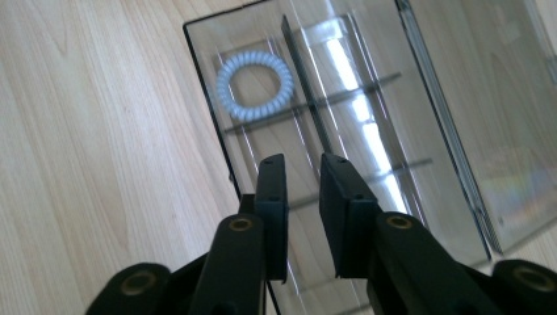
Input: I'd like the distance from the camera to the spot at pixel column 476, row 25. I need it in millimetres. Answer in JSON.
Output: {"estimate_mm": 215}
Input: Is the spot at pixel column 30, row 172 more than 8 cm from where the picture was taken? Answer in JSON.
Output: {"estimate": true}
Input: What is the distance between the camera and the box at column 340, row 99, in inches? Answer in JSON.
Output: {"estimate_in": 8.2}
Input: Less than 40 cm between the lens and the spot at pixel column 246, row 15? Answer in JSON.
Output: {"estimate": true}
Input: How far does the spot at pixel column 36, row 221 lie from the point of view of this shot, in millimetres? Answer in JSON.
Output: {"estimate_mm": 195}
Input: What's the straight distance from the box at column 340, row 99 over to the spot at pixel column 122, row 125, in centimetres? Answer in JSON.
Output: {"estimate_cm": 15.7}
